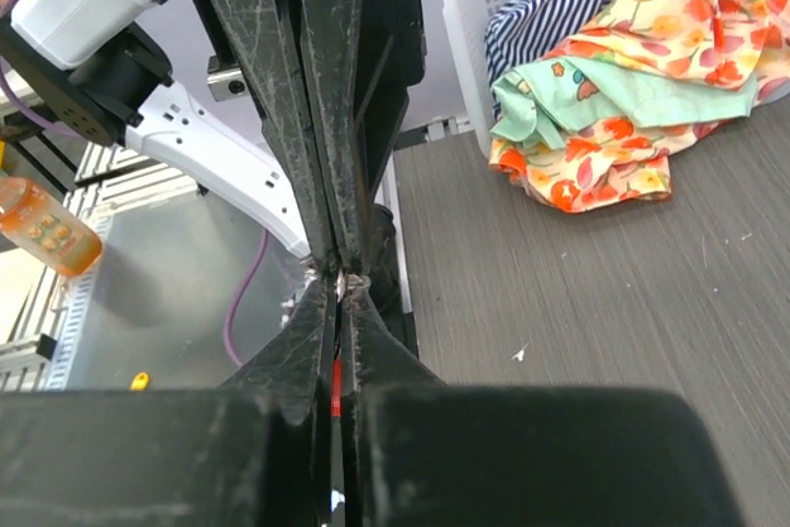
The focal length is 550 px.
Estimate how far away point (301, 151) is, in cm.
13.9
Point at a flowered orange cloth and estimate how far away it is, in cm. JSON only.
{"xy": [705, 27], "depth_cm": 53.3}
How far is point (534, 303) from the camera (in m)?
0.556
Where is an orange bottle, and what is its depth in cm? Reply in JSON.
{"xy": [24, 211], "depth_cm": 71.5}
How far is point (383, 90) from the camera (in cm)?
17.8
